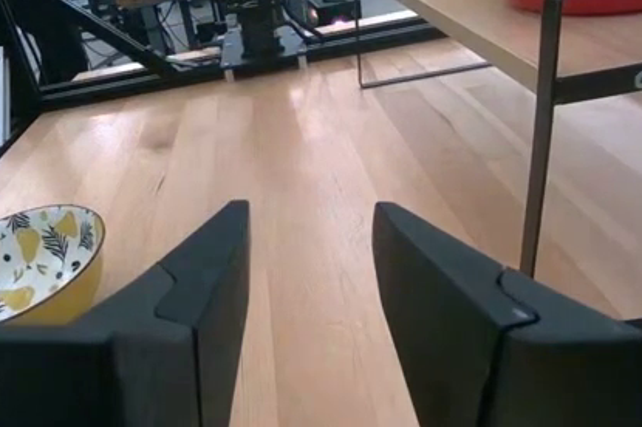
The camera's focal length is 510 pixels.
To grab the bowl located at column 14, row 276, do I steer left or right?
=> left
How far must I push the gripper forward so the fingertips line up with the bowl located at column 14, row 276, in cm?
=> 21.4 cm
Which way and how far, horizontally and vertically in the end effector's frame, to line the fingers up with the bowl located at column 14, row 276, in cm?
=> 19.3 cm to the left / 15.5 cm down
